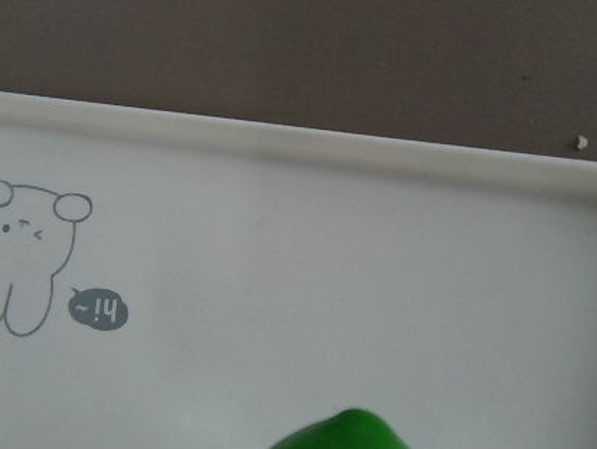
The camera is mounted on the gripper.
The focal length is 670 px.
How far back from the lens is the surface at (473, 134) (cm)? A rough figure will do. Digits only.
23
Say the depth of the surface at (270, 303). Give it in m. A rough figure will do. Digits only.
0.24
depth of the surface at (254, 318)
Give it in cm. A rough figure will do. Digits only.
24
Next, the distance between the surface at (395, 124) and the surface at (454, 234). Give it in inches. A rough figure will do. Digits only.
2
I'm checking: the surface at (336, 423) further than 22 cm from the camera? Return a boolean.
False
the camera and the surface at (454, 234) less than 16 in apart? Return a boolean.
True
